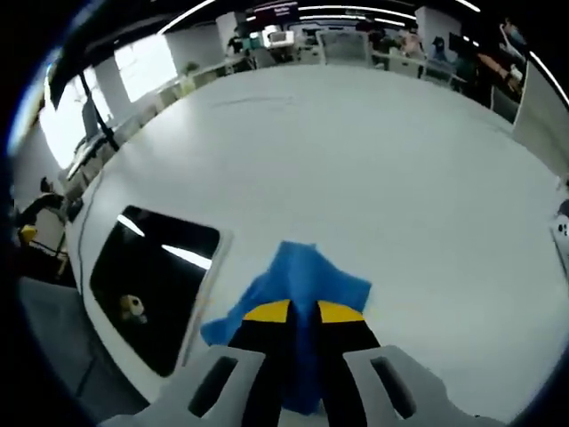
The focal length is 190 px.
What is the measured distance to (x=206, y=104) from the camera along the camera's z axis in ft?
1.573

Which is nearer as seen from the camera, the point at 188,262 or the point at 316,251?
the point at 316,251

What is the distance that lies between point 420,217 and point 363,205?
0.202 ft

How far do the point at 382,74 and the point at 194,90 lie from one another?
382.6cm

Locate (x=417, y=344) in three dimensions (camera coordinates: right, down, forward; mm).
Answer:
(90, 93, 92)

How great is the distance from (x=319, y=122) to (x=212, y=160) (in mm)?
179

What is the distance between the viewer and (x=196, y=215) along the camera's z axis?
187 millimetres

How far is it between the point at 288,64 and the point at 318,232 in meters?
3.036

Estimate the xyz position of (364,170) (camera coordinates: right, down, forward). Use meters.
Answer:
(0.080, -0.054, 0.199)

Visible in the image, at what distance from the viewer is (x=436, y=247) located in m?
0.133

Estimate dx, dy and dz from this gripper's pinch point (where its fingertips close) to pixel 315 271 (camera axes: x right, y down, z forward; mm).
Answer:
(1, -23, -19)

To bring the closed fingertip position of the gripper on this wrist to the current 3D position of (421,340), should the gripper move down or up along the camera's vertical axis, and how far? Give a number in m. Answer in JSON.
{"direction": "down", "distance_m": 0.036}

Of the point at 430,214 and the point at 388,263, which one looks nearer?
the point at 388,263

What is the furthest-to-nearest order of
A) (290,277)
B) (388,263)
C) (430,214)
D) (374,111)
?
(374,111) → (430,214) → (388,263) → (290,277)

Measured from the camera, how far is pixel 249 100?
0.409 metres

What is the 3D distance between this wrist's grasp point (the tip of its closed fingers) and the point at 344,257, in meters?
0.040

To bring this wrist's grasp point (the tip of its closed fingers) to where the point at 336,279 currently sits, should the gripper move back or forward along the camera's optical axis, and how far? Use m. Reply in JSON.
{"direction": "back", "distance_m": 0.020}

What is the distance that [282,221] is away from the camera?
0.556 ft

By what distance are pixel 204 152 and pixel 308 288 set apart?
27.1 centimetres

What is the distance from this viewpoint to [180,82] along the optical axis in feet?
8.486

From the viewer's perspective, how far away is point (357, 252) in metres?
0.143

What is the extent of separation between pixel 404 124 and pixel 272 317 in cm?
35.1

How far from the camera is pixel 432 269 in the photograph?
12.3 centimetres

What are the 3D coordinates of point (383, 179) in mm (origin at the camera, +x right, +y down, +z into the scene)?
(99, -42, 188)

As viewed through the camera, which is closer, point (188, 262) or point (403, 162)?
point (188, 262)

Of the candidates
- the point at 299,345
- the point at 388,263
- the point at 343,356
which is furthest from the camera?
the point at 388,263

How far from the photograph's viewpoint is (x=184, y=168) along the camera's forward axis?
9.86 inches
